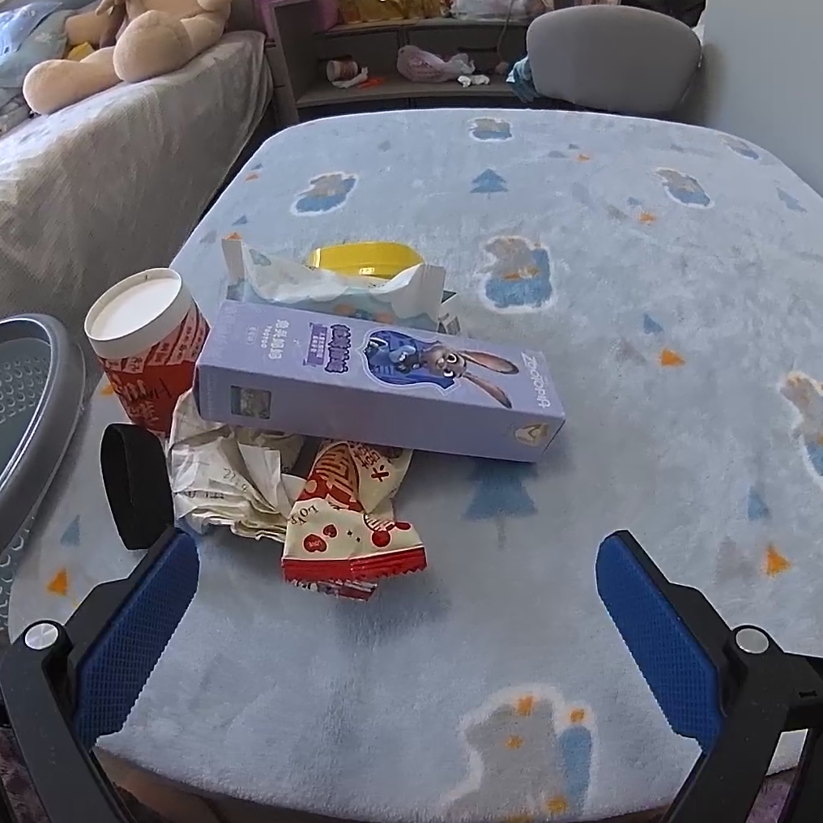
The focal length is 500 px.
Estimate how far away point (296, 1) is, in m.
0.982
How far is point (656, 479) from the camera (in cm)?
20.9
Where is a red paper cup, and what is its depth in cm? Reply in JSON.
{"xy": [145, 346], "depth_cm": 19.6}
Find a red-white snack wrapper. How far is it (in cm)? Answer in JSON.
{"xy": [353, 532], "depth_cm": 16.5}
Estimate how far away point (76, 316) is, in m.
0.703
